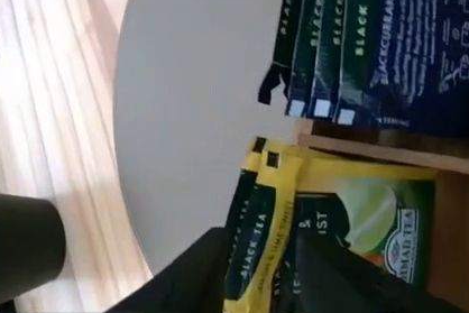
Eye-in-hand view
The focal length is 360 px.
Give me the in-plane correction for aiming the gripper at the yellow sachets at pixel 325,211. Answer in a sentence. The move is 2.2 cm to the right and 0.5 cm up.
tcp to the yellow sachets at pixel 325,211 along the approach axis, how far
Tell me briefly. 1.4 cm.
